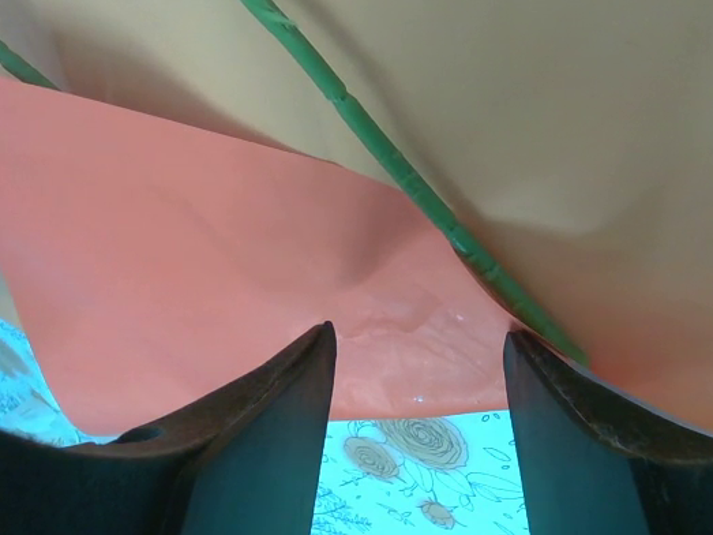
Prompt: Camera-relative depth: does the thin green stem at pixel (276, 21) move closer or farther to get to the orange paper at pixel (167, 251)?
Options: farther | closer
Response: farther

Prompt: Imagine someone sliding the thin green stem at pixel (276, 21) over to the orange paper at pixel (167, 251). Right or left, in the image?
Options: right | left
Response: left

